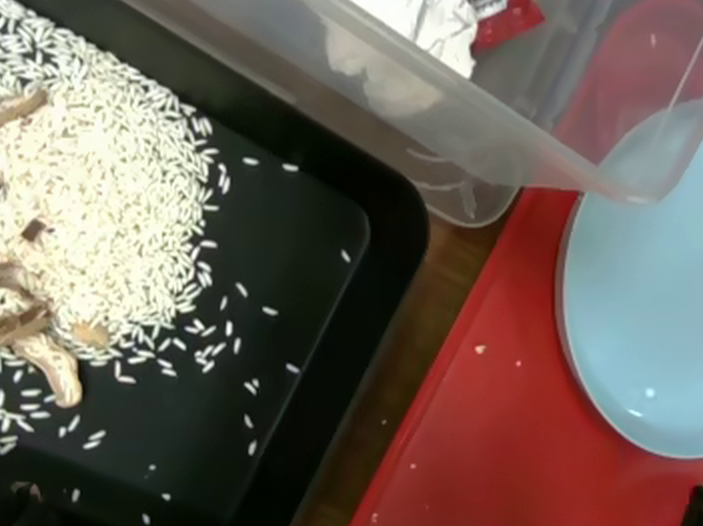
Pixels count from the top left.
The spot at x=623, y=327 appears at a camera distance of 333 mm.
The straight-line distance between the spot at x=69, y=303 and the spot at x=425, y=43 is 176 mm.
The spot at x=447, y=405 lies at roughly 306 mm from the camera.
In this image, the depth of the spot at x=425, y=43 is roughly 273 mm.
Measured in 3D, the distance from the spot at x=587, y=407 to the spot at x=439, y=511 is 95 mm.
